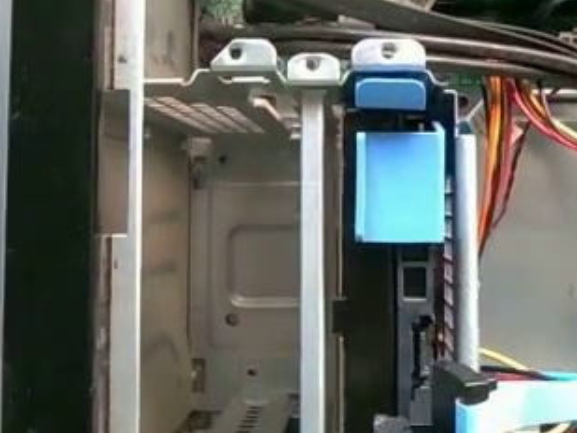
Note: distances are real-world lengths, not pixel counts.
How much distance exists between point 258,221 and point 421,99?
170 millimetres

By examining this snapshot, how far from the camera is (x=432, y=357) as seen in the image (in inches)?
7.00

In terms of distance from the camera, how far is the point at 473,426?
0.143 metres

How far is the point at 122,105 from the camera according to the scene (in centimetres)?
16.6

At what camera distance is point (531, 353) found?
0.323m

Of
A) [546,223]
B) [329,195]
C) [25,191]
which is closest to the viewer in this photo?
[25,191]

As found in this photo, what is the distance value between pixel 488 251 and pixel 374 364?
0.163 metres

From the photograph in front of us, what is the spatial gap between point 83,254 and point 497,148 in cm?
14.7

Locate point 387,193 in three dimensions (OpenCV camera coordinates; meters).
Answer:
(0.023, -0.006, 0.172)

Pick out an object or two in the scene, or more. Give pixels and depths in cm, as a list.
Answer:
- drive cage (232, 243): 33.1 cm
- disk (398, 181): 17.1 cm

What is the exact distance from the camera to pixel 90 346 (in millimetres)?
162

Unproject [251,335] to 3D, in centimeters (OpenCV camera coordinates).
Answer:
(-1.5, 5.1, 33.0)

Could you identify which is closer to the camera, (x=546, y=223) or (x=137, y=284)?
(x=137, y=284)

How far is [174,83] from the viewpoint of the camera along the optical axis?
7.00 inches

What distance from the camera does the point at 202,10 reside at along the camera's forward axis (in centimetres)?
31.6

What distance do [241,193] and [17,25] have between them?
0.580 ft

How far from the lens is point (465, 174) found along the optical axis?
178 millimetres

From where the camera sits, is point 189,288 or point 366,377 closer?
point 366,377
